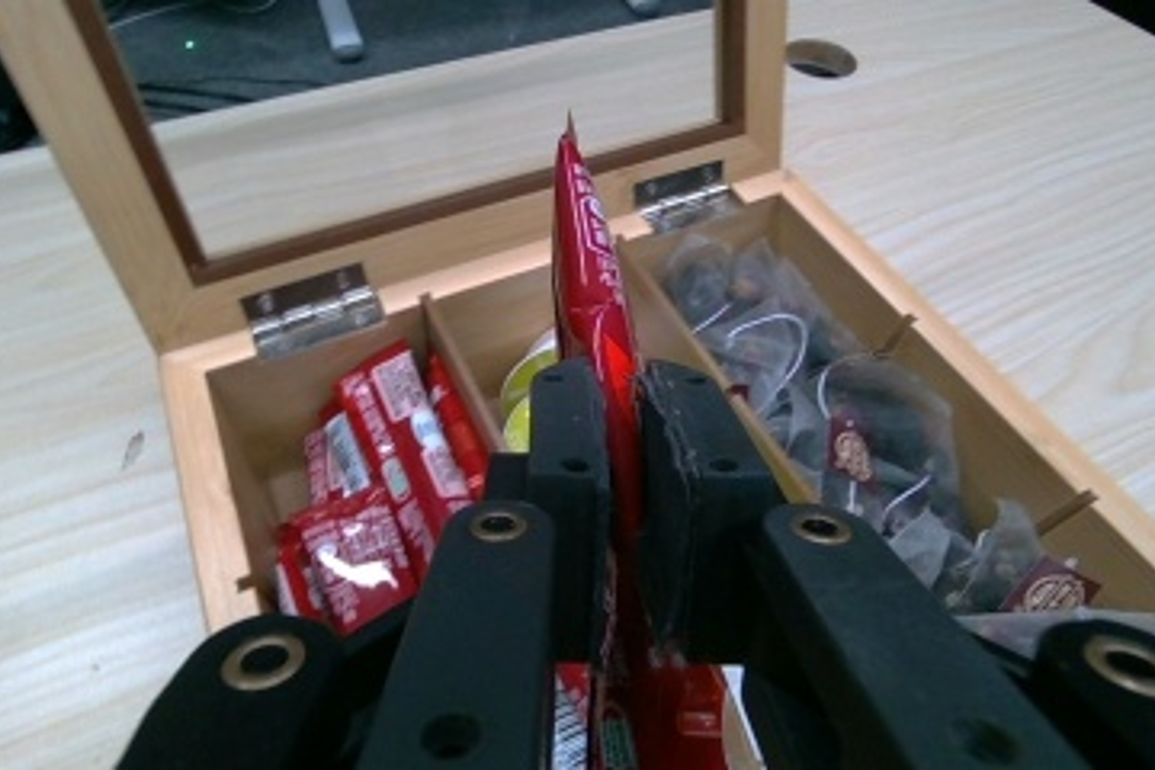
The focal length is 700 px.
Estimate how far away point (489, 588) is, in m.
0.062
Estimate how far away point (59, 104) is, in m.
0.166
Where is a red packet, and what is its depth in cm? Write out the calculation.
Position in the image: (348, 527)
Endpoints: (315, 576), (403, 545)
Apparent size = √((403 - 315)² + (576 - 545)²) = 93 px
Actual size ≈ 2.2 cm
Depth = focal length · actual size / apparent size = 700 · 2.2 / 93 = 16.6 cm
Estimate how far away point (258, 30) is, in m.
1.689
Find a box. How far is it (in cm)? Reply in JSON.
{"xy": [450, 248], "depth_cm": 22.9}
